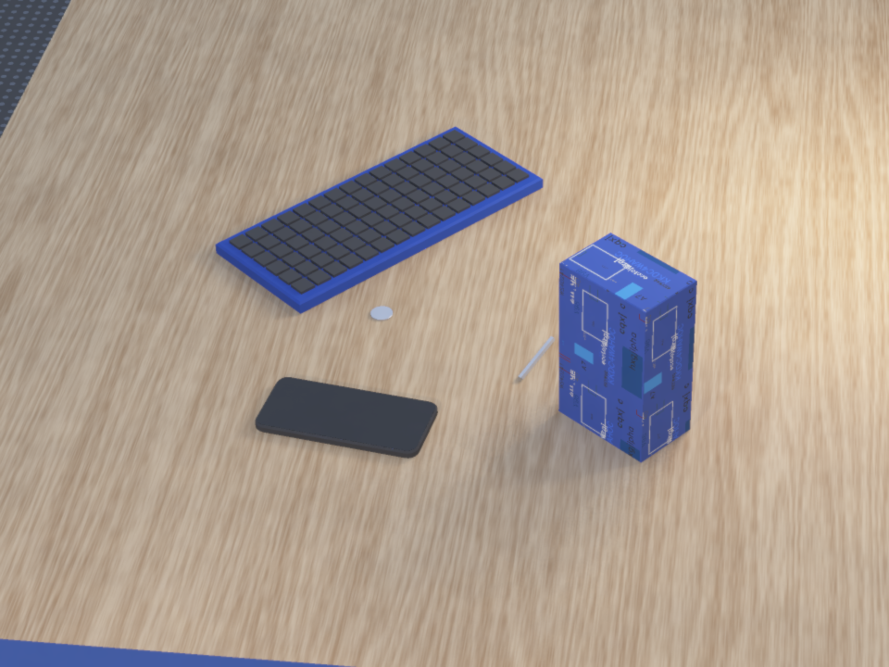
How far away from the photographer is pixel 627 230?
2.252 metres

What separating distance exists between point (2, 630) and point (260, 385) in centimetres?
35.0

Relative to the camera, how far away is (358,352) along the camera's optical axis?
2113 millimetres

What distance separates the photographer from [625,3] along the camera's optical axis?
259.3cm

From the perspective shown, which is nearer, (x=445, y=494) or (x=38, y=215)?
(x=445, y=494)

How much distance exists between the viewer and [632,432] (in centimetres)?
197.2

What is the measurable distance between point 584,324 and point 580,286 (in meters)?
0.037

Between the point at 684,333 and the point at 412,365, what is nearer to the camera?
the point at 684,333

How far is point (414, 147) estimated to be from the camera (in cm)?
234.9

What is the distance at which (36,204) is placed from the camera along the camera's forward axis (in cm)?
231.3

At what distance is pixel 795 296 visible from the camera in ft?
7.089

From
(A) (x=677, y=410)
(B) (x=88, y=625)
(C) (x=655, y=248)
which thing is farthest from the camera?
(C) (x=655, y=248)

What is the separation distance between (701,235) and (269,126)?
473mm

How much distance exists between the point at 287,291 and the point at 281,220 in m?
0.112

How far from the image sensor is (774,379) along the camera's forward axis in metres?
2.067

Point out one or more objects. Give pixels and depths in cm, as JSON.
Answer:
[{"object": "keyboard", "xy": [377, 219], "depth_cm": 224.8}, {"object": "phone", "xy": [347, 417], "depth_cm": 202.8}]

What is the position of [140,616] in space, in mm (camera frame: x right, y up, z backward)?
(-239, -222, -1854)

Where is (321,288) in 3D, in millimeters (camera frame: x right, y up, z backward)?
(-113, 41, -2167)
